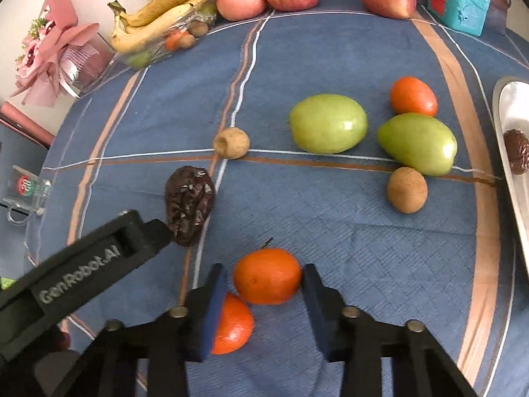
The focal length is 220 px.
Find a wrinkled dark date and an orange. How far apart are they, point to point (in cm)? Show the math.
Wrinkled dark date: at (190, 193), depth ≈ 13.9 cm
Orange: at (267, 277), depth ≈ 10.3 cm
Offset across the image ≈ 6.5 cm
Depth offset = 13.9 - 10.3 = 3.6 cm
Distance = sqrt(offset across the image^2 + depth offset^2) = sqrt(6.5^2 + 3.6^2) = 7.4 cm
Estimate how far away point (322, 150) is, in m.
0.129
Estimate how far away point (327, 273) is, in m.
0.123
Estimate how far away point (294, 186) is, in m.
0.144
